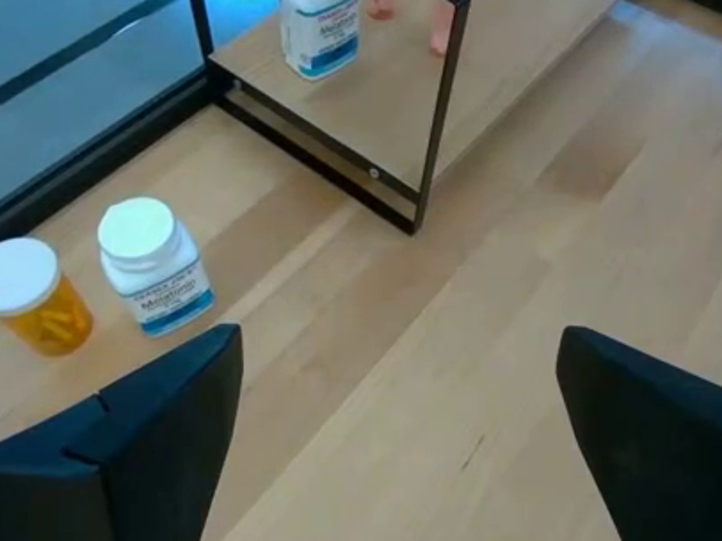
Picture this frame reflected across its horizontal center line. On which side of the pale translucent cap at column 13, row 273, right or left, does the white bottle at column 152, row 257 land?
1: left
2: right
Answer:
2
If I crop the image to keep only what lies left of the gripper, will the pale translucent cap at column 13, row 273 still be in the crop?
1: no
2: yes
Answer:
2
